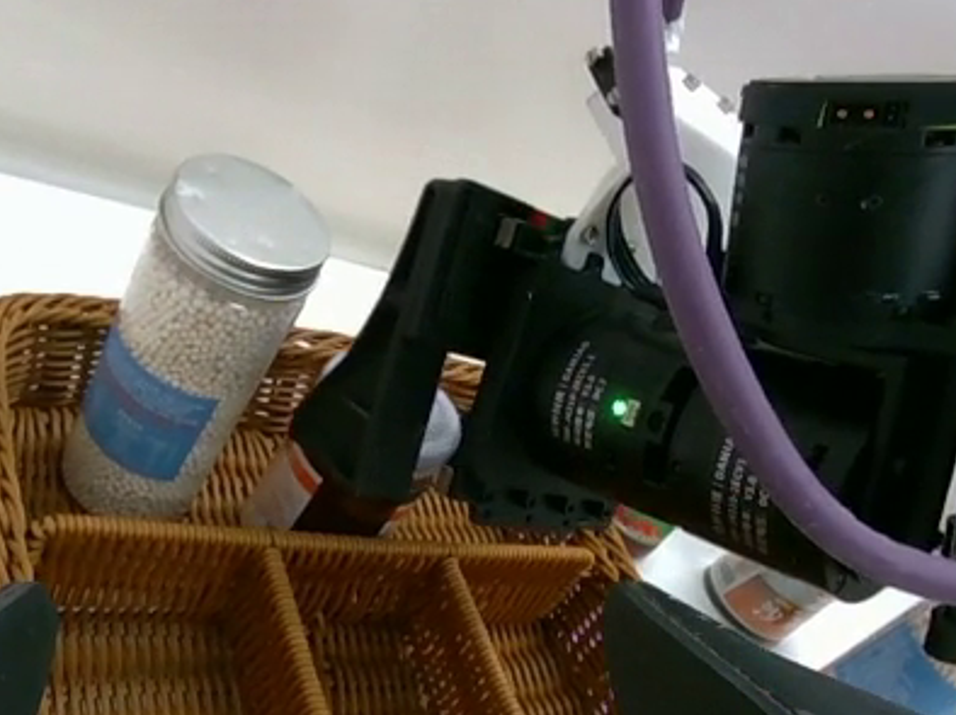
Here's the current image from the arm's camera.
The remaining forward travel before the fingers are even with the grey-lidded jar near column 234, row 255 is 16.6 cm.
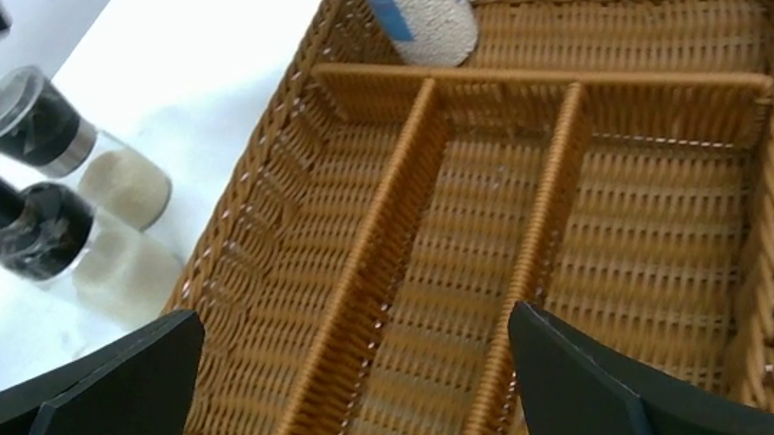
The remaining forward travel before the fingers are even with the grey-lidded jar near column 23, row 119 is 20.8 cm.
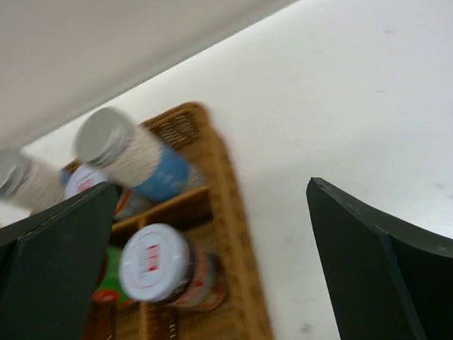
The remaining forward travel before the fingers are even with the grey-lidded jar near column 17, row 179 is 11.7 cm.
